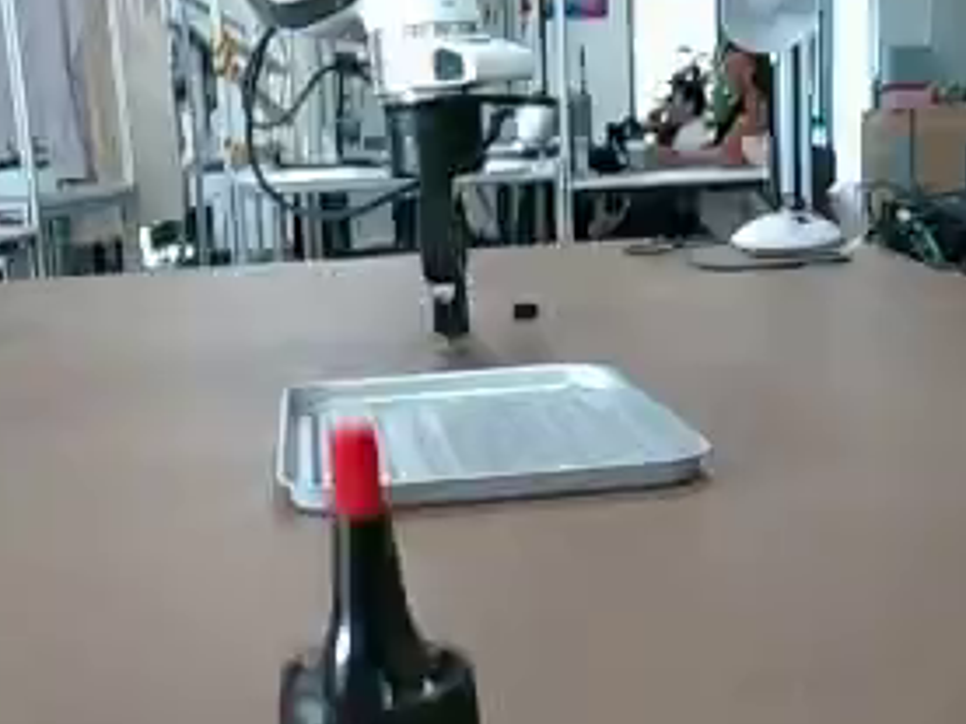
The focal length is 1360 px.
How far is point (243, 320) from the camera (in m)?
1.261
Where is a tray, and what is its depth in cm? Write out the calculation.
Location: (551, 428)
Edges: (279, 452), (677, 419)
Size in pixels = sqrt((677 - 279)^2 + (452 - 419)^2) = 399 px
Actual size: about 20.0 cm
Depth = focal length * actual size / size in pixels = 1360 * 20.0 / 399 = 68.2 cm
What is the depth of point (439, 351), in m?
1.013
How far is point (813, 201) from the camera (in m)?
1.817
